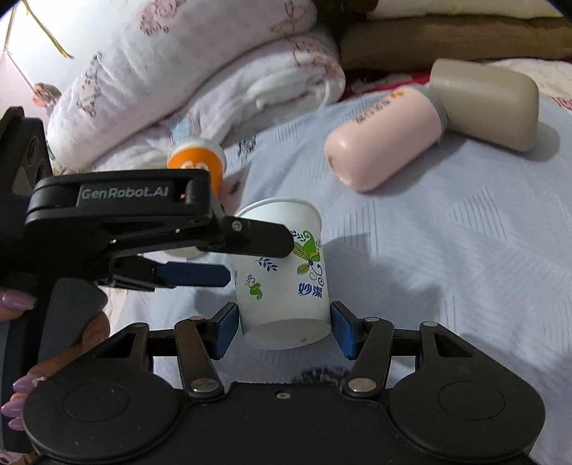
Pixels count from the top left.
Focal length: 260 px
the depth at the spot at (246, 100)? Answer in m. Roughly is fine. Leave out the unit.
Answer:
0.35
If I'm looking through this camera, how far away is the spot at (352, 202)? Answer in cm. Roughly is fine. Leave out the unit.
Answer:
22
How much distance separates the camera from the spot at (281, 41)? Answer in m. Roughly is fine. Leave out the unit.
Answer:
0.32
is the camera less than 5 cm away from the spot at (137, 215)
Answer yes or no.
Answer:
No
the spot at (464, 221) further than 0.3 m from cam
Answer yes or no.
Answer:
No
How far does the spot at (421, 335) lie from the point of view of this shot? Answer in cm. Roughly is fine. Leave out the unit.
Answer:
8
